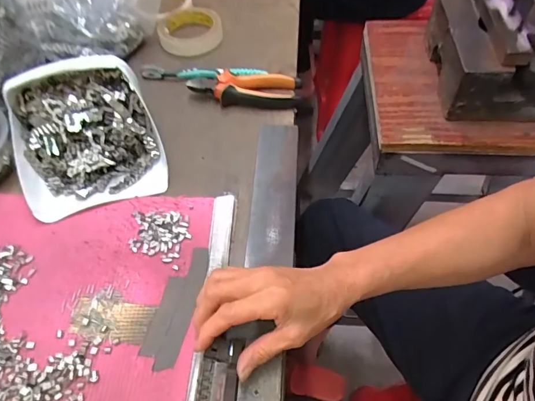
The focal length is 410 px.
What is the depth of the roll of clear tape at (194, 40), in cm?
64.4
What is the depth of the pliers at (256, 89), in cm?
55.2
